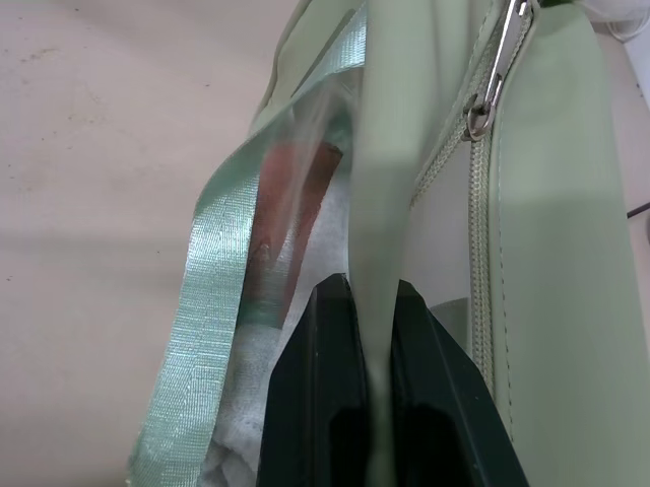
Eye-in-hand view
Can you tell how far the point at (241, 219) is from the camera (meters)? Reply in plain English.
The distance between the lens and the point at (241, 219) is 0.118 m.
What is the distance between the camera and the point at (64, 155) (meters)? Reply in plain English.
The scene depth at the point at (64, 155) is 0.191 m.
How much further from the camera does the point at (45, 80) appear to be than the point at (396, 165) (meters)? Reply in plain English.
The distance from the camera to the point at (45, 80) minus the distance to the point at (396, 165) comes out to 0.127 m.
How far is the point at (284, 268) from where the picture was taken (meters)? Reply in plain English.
Relative to the camera, the point at (284, 268) sits at a depth of 0.126 m.
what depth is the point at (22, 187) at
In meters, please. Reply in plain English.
The point at (22, 187) appears at a camera distance of 0.180 m.
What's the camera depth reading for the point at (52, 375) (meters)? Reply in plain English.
The camera's distance to the point at (52, 375) comes out to 0.166 m.
